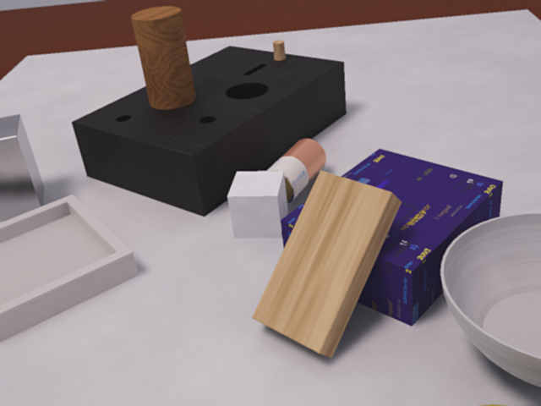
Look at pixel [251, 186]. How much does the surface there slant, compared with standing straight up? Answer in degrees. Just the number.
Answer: 90
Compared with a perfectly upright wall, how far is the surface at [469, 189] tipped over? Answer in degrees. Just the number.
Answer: 90
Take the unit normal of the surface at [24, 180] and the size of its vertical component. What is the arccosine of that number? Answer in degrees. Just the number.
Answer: 90
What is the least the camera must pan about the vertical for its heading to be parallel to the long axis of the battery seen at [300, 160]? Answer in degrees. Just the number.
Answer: 33
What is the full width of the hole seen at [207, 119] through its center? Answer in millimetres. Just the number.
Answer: 12
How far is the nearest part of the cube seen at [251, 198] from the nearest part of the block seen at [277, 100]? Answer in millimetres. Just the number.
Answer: 19
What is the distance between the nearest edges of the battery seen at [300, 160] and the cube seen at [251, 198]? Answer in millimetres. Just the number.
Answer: 5
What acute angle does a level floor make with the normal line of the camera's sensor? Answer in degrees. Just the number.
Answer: 31
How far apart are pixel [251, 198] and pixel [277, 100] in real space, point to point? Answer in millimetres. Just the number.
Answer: 110
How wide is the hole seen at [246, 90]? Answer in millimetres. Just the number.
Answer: 33
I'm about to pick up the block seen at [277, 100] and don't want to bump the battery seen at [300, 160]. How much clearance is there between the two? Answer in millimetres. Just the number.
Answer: 16
